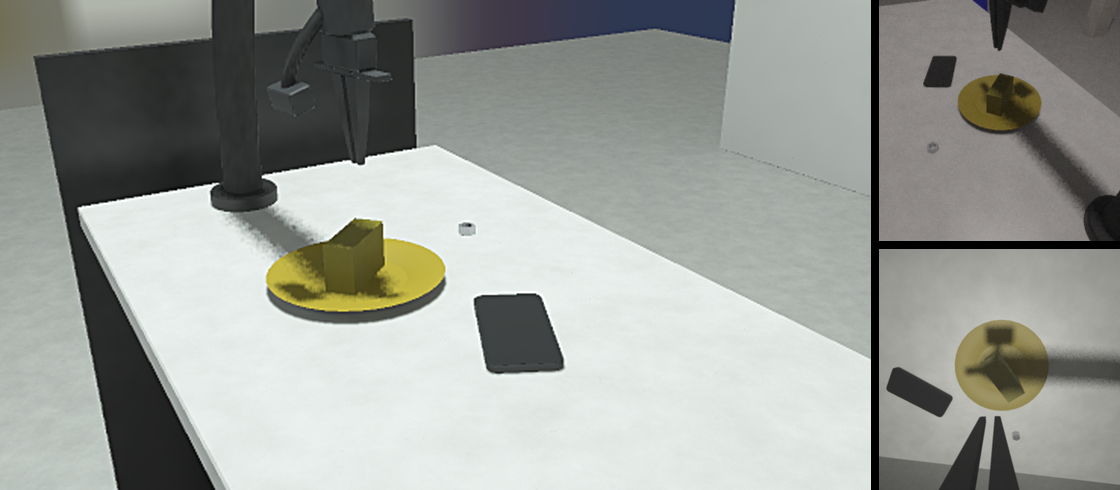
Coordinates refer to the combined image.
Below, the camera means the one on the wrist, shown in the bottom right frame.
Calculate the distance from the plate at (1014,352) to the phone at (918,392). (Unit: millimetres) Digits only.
240

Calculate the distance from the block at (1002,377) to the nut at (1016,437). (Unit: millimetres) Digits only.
201

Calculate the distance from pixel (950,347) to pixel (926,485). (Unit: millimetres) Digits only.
2570

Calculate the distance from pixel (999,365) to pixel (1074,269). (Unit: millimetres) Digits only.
207

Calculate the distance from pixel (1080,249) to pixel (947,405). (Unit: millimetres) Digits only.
387

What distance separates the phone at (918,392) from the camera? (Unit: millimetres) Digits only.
219

